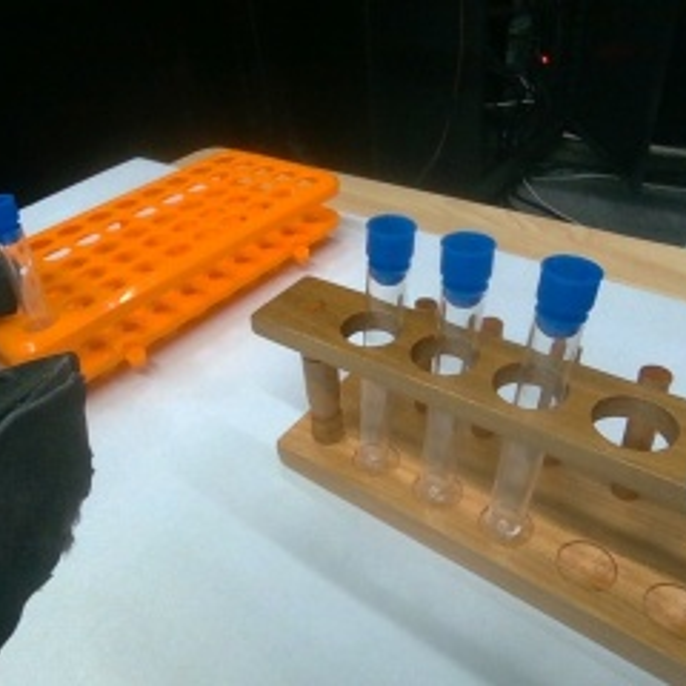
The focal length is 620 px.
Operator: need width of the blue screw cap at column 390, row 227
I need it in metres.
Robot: 0.015m or so.
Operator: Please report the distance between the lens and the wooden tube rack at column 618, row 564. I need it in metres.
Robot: That's 0.215m.
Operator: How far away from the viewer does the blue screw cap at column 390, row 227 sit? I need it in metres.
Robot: The blue screw cap at column 390, row 227 sits about 0.199m away.
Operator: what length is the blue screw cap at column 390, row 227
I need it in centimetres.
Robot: 2.2cm, roughly.
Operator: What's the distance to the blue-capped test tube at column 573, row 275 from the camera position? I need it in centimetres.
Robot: Maybe 16.5cm.
